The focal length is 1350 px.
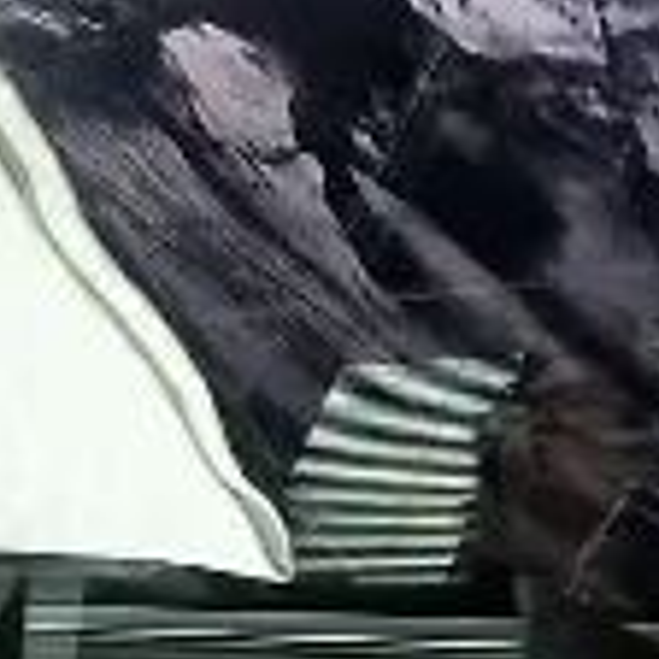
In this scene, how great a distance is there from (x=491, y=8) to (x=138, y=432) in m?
0.170

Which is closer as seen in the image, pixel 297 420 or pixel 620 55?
pixel 620 55

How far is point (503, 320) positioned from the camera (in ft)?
0.997

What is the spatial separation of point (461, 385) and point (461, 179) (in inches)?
2.37

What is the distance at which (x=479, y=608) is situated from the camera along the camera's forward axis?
38.0 cm

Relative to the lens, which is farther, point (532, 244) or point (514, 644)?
point (514, 644)

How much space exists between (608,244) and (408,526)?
11.6cm

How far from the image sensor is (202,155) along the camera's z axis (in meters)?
0.299

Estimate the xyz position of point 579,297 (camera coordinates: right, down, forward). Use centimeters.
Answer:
(5.3, -0.7, 29.2)

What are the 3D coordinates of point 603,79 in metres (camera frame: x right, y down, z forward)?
(0.050, -0.046, 0.256)

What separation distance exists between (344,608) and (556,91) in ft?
0.636

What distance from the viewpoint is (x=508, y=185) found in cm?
27.9

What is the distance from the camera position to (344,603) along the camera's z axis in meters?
0.399

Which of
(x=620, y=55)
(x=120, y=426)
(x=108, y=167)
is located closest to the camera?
(x=620, y=55)

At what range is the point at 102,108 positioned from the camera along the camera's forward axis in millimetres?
300

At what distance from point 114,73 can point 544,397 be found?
12.1 cm

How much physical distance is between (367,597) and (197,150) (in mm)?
156

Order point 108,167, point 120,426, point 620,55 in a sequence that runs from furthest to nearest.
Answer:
point 120,426 > point 108,167 > point 620,55

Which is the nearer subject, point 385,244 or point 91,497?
point 385,244

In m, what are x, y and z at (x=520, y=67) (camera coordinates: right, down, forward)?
(0.035, -0.049, 0.259)

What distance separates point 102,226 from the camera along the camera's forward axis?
0.325 metres

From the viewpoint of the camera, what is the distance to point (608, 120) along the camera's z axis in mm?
261

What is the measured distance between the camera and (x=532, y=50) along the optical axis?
10.07 inches
